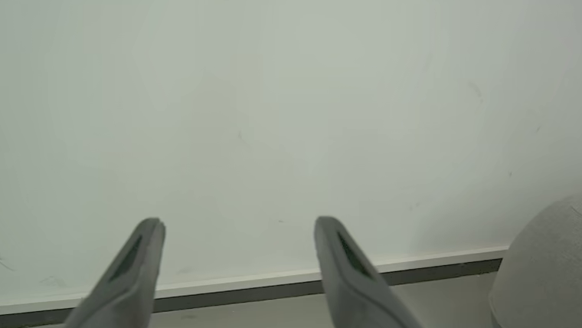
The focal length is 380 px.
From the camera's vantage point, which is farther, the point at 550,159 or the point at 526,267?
the point at 550,159

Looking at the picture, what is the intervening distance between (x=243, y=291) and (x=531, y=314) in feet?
1.64

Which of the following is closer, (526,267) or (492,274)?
(526,267)

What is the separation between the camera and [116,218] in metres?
0.64

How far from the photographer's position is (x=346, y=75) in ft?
2.17

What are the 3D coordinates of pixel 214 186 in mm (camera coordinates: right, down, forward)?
(-139, 41, 672)

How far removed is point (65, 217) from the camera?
61.3 centimetres

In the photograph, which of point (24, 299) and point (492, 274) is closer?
point (24, 299)

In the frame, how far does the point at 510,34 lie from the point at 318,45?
0.34 m

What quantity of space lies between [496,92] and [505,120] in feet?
0.21

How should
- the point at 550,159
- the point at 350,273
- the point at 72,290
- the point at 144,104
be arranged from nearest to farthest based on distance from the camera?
1. the point at 350,273
2. the point at 144,104
3. the point at 72,290
4. the point at 550,159

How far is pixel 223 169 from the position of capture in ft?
2.18

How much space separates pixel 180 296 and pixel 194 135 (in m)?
0.35

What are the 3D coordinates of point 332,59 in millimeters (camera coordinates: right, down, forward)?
(65, -170, 645)

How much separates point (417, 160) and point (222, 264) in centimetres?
43.5

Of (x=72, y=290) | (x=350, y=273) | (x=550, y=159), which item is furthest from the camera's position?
(x=550, y=159)

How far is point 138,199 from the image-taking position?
0.64 m

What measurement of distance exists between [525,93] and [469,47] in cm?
16.1

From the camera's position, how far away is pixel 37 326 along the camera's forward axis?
66.2 centimetres

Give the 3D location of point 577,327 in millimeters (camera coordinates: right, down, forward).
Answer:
(371, 213, 513)

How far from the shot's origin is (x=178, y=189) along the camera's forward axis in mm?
655

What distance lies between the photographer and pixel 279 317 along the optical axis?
0.77 m

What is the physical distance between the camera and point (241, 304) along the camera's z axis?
789mm
